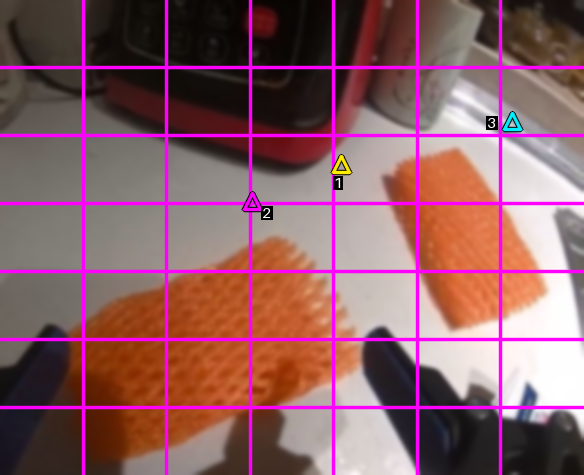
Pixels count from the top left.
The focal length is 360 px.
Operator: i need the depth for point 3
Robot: 393mm.
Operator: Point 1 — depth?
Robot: 276mm.
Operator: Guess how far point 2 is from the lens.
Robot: 230mm.
